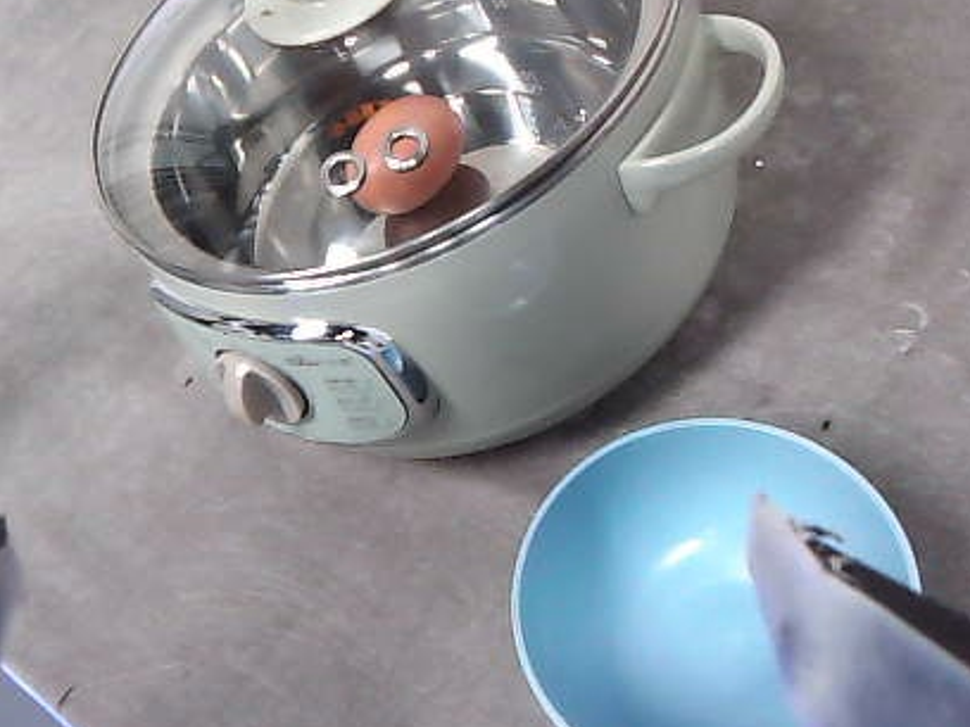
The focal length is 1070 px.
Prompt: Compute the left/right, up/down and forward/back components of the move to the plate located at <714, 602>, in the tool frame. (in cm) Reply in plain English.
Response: The fingertips will meet the plate located at <714, 602> after a gripper-frame move of 11.0 centimetres to the right, 14.4 centimetres down and 19.3 centimetres forward.

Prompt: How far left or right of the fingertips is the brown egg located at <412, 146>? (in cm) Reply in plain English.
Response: The left/right displacement of the brown egg located at <412, 146> relative to the tool tip is 0.8 centimetres to the right.

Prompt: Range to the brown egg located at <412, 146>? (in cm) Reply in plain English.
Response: The brown egg located at <412, 146> has a depth from the camera of 44.2 centimetres.

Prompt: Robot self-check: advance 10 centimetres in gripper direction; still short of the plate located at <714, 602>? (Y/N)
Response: Y

